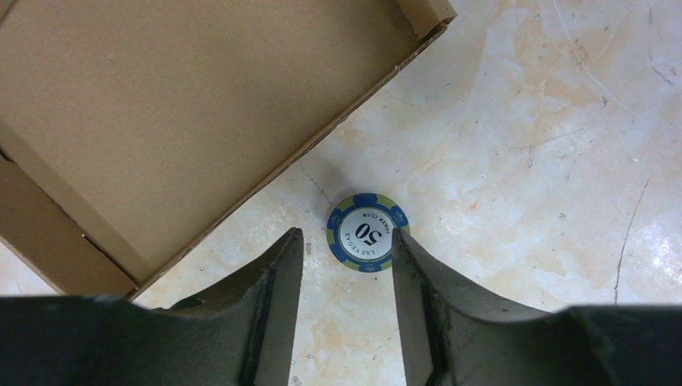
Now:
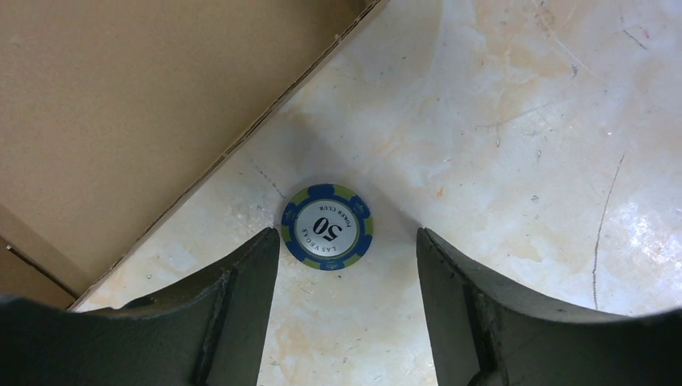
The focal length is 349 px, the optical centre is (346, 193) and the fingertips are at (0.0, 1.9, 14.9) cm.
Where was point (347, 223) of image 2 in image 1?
[387, 229]
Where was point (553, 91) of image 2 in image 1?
[584, 119]
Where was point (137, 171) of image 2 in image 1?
[202, 173]
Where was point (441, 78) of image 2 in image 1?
[480, 103]
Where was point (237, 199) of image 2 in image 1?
[288, 202]
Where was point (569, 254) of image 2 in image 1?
[592, 270]
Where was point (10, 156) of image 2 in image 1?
[93, 155]
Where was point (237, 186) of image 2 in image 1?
[289, 191]
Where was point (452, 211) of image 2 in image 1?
[483, 224]
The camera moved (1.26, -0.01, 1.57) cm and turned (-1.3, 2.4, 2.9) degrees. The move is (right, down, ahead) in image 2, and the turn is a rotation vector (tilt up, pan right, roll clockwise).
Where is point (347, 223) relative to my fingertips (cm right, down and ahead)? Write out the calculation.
Same point in image 1: (387, 229)
Lens distortion: small
Corrected for the turn = (387, 229) rotated by (1.3, -2.4, -2.9) degrees = (374, 219)
Disparity in x = 374 - 347 = 27 px
Pixels from centre = 374 - 346 = 28 px
Depth = (focal length · move right - pixels from centre · move ahead) / disparity = (349 · 1.26 - 28 · 1.57) / 27 = (439.74 - 43.96) / 27 = 395.78 / 27 = 14.7 cm
Right of the camera = (x - centre x) · depth / focal length = (347 - 346) · 14.7 / 349 = 0.0 cm
Down from the camera = (y - centre y) · depth / focal length = (223 - 193) · 14.7 / 349 = 1.3 cm
Offset = (right, down, depth) - fingertips = (0.0, 1.3, 14.7) - (0.0, 1.9, 14.9) = (0.0, -0.6, -0.2) cm
Between the fingers? yes
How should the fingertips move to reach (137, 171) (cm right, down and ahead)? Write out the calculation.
Same point in image 1: (202, 173)
Lens distortion: small
Corrected for the turn = (202, 173) rotated by (1.3, -2.4, -2.9) degrees = (183, 172)
Disparity in x = 183 - 137 = 46 px
Pixels from centre = 183 - 346 = -163 px
Depth = (focal length · move right - pixels from centre · move ahead) / disparity = (349 · 1.26 - (-163) · 1.57) / 46 = (439.74 - (-255.91)) / 46 = 695.65 / 46 = 15.1 cm
Right of the camera = (x - centre x) · depth / focal length = (137 - 346) · 15.1 / 349 = -9.0 cm
Down from the camera = (y - centre y) · depth / focal length = (171 - 193) · 15.1 / 349 = -1.0 cm
Offset = (right, down, depth) - fingertips = (-9.0, -1.0, 15.1) - (0.0, 1.9, 14.9) = (-9.0, -2.9, 0.2) cm
Between the fingers? no
